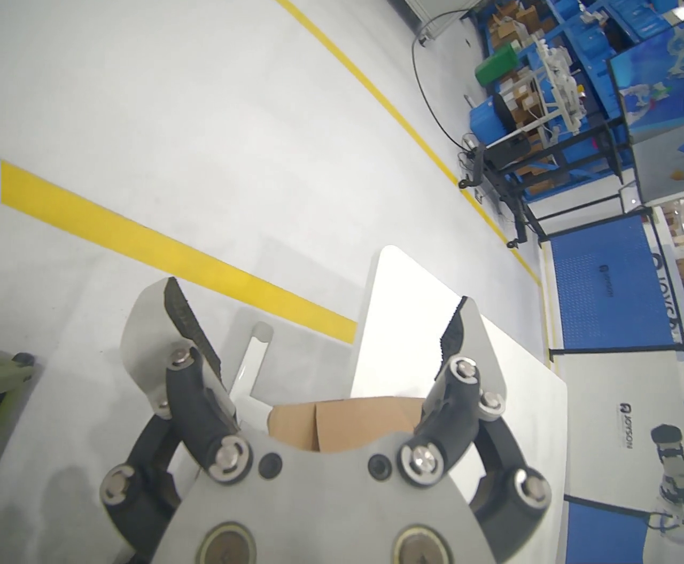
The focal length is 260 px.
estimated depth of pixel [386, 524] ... 0.05 m
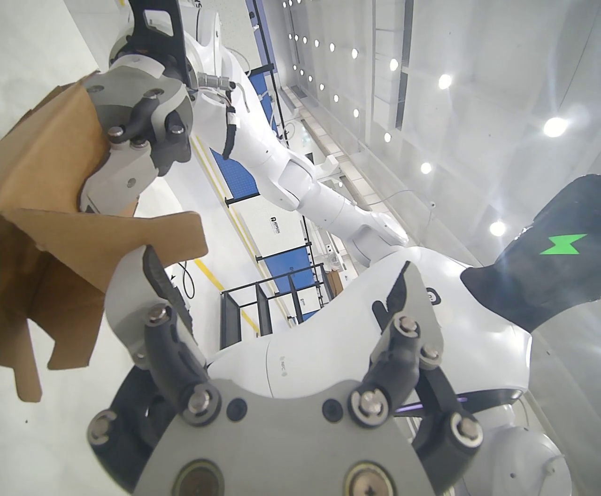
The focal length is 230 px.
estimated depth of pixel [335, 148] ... 6.12 m
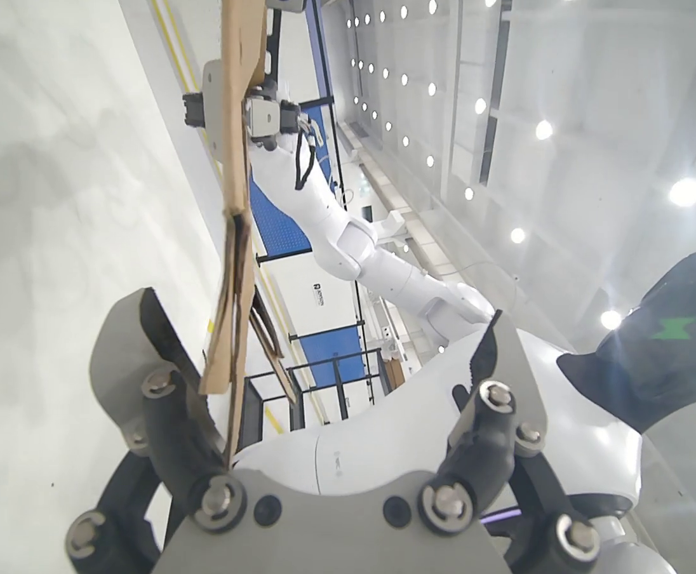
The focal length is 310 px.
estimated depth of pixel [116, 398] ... 0.08 m
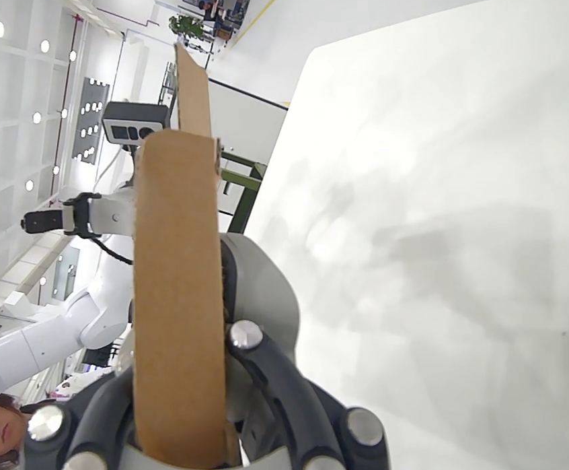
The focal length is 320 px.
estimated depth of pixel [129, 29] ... 5.52 m
